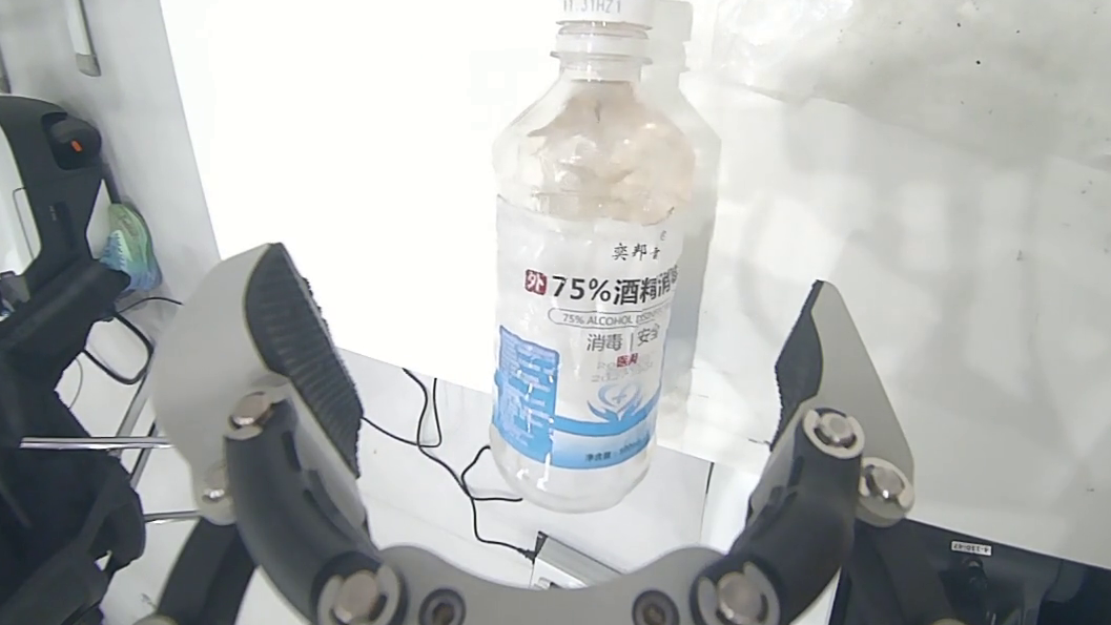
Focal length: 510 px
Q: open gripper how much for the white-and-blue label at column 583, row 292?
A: Approx. 0.053 metres.
